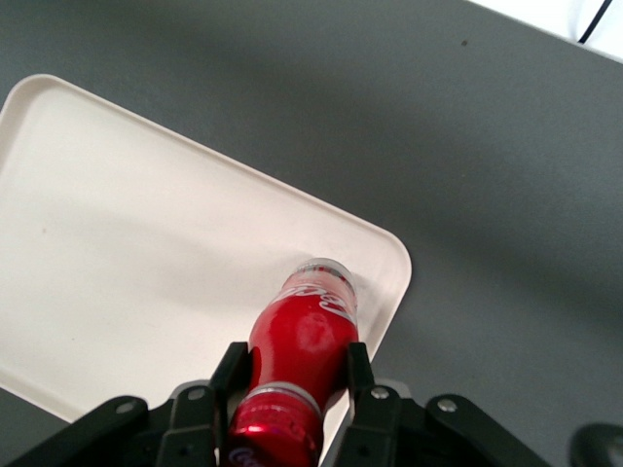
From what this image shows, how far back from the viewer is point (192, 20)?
0.314 metres

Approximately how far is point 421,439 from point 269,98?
0.282 meters

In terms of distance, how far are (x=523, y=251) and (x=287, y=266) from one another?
19.5cm

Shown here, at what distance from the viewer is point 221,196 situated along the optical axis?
31.4 cm

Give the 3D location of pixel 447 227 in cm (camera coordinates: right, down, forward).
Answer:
(10.8, -0.6, 30.9)

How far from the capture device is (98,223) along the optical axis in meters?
0.318

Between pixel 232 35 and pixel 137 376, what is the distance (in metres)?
0.300

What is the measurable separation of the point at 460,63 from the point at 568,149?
0.369ft

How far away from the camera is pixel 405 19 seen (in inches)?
12.12

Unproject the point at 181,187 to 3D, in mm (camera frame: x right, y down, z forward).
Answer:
(-113, -40, 316)

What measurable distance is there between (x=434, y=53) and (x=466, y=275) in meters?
0.186

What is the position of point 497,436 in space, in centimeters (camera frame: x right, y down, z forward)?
(4.3, 4.8, 8.7)

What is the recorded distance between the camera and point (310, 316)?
152 mm

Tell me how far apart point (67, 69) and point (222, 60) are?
0.135m

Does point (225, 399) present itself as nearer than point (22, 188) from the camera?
Yes

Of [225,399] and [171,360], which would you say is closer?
[225,399]

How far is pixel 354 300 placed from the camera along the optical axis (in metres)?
0.240

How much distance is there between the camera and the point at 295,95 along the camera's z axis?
312mm

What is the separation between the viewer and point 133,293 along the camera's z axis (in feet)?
1.040

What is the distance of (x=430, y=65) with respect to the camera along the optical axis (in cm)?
30.8

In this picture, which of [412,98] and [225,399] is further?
[412,98]
